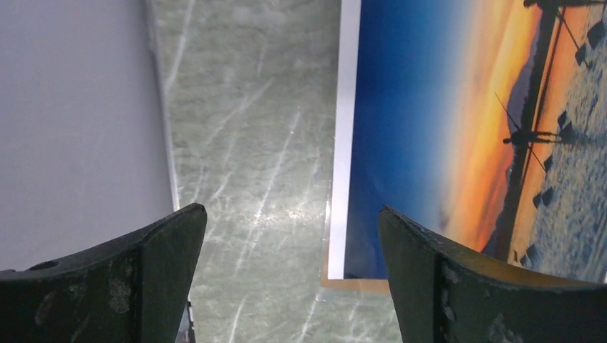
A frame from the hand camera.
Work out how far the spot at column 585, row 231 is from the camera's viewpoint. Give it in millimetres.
~304 mm
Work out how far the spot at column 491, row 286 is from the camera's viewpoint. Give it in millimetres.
~60 mm
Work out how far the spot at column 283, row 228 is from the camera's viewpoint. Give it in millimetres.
~331 mm
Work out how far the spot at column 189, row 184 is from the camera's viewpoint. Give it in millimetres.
~325 mm
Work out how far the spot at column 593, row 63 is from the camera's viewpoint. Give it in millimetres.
~266 mm
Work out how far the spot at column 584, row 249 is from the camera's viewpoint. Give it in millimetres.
~308 mm
